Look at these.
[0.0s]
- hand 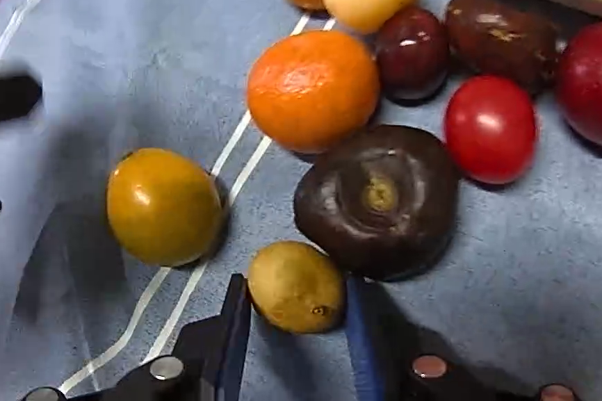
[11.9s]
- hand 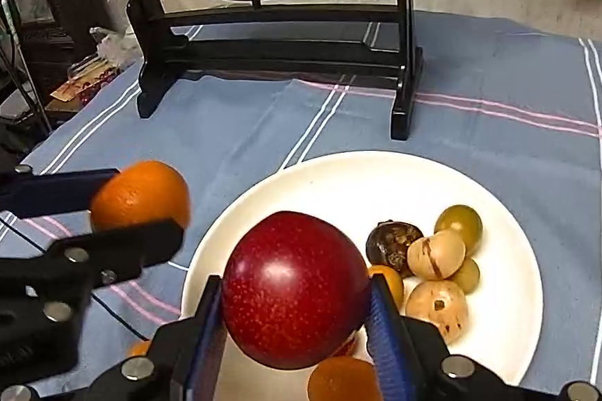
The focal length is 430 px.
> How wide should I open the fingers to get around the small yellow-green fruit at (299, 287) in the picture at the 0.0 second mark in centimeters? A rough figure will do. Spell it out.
three centimetres
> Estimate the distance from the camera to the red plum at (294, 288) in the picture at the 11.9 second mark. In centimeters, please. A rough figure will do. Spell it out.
ten centimetres
